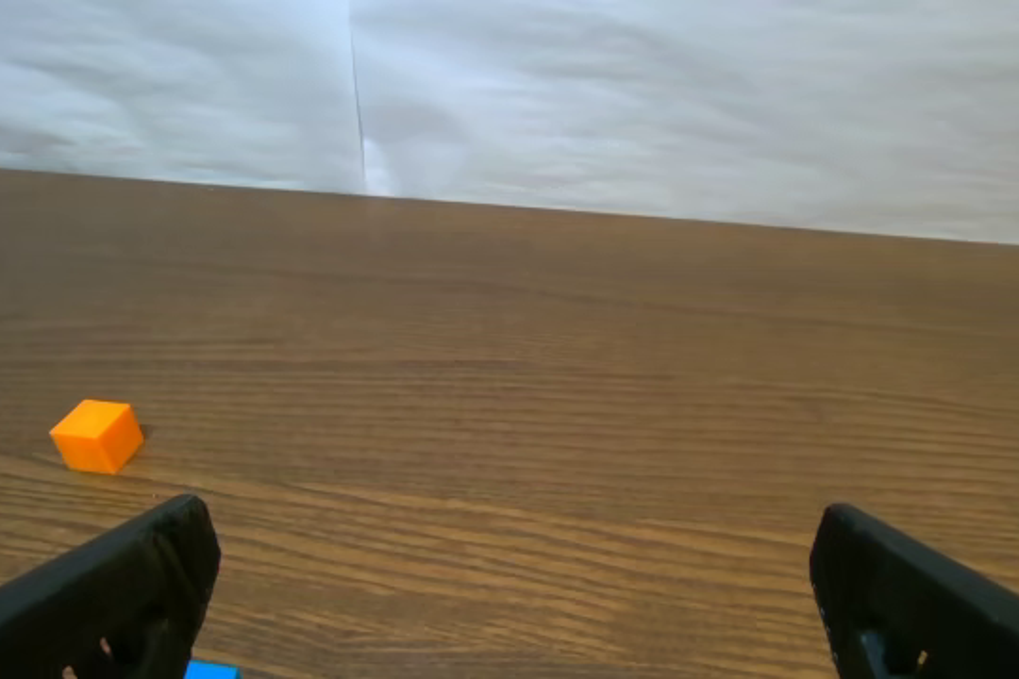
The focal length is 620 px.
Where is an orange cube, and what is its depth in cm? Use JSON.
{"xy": [97, 432], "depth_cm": 31.1}
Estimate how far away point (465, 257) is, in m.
0.533
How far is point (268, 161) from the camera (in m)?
0.636
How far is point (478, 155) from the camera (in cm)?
60.7
